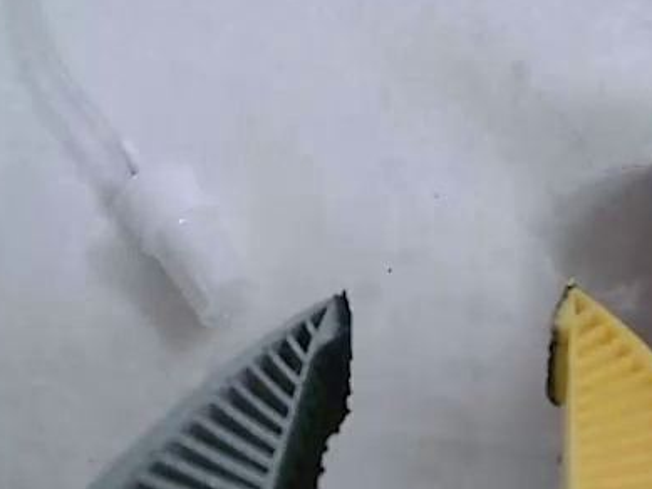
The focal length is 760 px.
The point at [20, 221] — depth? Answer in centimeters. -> 20.6
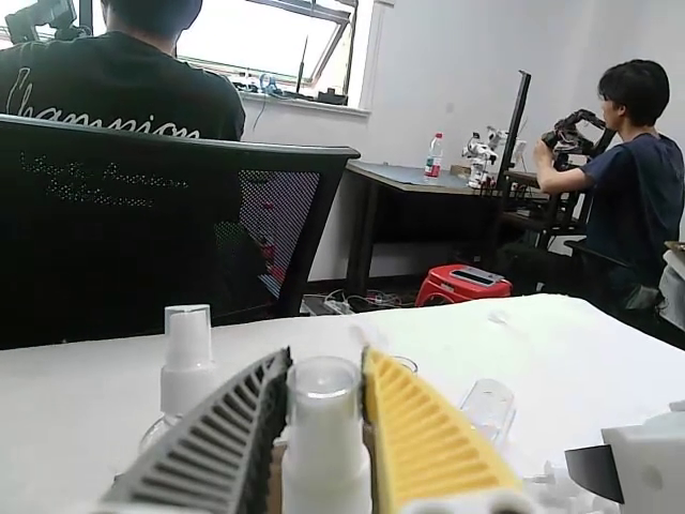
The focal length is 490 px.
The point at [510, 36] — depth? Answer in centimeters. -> 260.6
